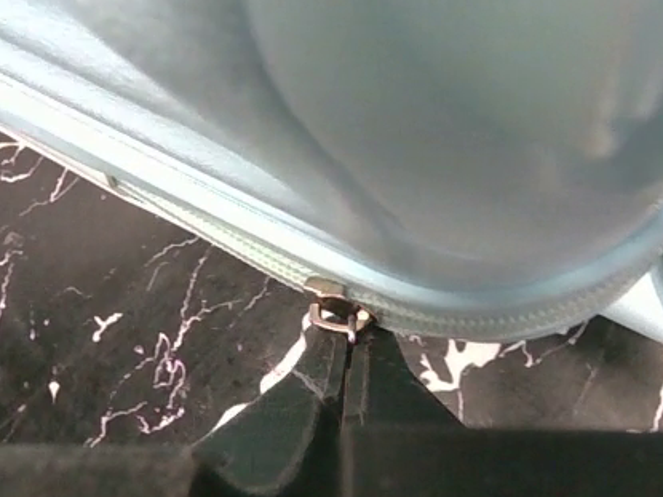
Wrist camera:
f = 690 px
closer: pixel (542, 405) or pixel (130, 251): pixel (542, 405)
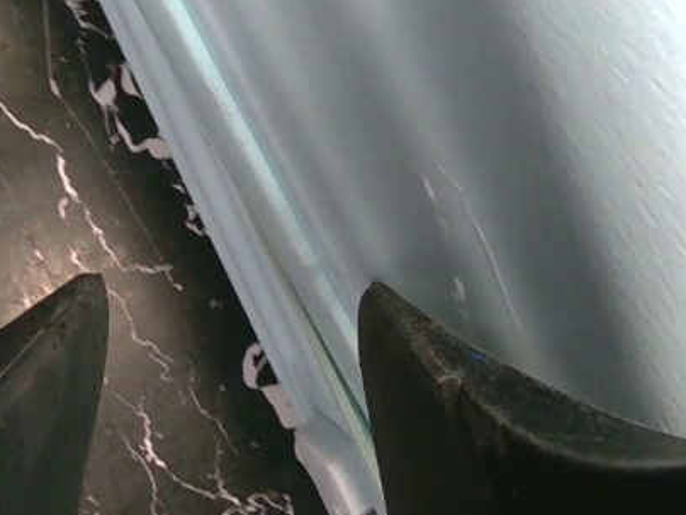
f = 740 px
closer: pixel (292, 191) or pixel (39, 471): pixel (39, 471)
